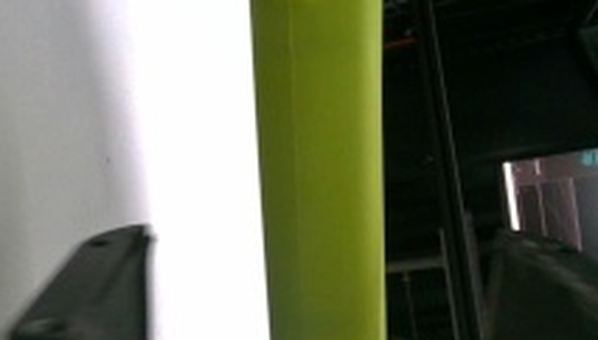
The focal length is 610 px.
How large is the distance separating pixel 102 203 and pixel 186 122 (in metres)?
0.085

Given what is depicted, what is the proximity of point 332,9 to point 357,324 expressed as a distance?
0.175ft

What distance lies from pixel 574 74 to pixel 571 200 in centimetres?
32.9

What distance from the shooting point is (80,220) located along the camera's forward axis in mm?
180

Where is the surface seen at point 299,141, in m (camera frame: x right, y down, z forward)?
(0.000, -0.005, 0.110)

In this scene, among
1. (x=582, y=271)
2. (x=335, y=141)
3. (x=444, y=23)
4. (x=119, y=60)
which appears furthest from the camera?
(x=444, y=23)

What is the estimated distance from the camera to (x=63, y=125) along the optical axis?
182 millimetres

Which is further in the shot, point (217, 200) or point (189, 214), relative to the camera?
point (217, 200)

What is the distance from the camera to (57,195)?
17.2 centimetres

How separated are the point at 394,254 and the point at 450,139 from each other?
620 mm

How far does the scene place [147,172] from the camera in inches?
9.00

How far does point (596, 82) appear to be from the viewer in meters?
1.534

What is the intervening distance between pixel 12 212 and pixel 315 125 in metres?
0.090

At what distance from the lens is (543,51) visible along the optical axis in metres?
1.641

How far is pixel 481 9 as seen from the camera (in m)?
1.678

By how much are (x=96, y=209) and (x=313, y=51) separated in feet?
0.363

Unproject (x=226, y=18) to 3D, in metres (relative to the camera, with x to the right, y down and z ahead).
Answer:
(-0.041, -0.084, 0.349)

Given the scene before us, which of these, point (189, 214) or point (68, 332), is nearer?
point (68, 332)

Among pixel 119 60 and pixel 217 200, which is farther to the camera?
pixel 217 200

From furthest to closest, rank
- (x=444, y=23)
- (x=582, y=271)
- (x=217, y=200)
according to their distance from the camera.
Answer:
(x=444, y=23) > (x=217, y=200) > (x=582, y=271)

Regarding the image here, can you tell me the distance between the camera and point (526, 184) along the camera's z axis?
1465 millimetres

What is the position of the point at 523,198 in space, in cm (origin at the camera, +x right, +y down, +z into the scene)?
(52.7, 6.9, 147.0)

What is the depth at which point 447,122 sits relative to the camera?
1147 millimetres
